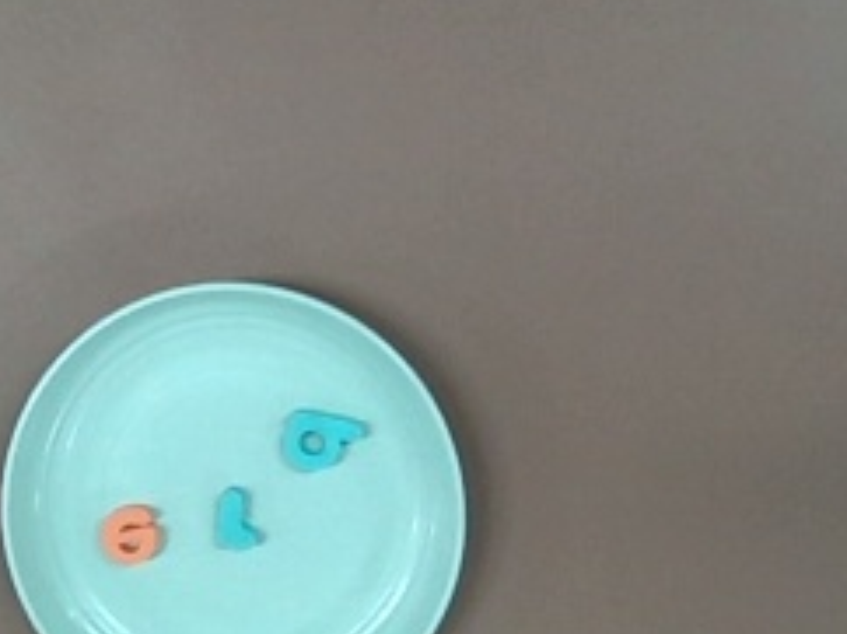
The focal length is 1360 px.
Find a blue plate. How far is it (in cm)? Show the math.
Position in the image: (232, 478)
Endpoints: (5, 513), (463, 513)
Span in the image = 463 - 5 = 458 px
True span: about 19.8 cm
Distance = focal length * true span / span in the image = 1360 * 19.8 / 458 = 58.8 cm
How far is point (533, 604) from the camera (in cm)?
59.4
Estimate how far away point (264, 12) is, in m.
0.585
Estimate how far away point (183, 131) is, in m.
0.591
